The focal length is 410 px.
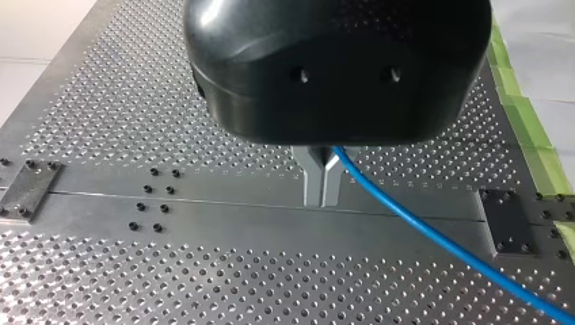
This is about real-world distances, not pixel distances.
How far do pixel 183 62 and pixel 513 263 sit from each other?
60.8cm

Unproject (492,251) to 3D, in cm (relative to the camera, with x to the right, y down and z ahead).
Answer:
(24.5, 9.3, 50.4)

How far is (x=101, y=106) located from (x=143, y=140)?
0.113 metres

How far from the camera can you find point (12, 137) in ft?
2.011

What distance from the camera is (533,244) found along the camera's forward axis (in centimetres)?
50.9

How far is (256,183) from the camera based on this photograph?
0.567m

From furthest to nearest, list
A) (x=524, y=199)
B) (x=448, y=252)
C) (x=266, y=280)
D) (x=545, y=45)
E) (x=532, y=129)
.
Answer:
(x=545, y=45) > (x=532, y=129) > (x=524, y=199) > (x=448, y=252) > (x=266, y=280)

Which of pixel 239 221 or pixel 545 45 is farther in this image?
pixel 545 45

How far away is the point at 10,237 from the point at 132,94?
0.290 metres

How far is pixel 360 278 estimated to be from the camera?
47.9cm

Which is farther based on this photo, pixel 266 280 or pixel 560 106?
pixel 560 106

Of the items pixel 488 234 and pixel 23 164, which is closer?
pixel 488 234

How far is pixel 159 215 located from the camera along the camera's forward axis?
528 mm

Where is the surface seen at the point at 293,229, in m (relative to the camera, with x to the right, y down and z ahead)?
(0.002, 0.069, 0.519)

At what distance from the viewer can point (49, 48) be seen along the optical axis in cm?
180.7

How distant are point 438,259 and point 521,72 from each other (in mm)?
455

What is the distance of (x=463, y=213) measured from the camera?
0.542 metres

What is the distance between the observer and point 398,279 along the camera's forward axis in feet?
1.575

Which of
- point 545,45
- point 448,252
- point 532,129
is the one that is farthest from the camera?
point 545,45

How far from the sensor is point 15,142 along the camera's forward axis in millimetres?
606

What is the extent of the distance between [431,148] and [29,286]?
0.553 m

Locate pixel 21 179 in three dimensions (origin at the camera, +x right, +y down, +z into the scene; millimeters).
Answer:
(-365, 6, 556)

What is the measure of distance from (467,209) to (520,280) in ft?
0.352
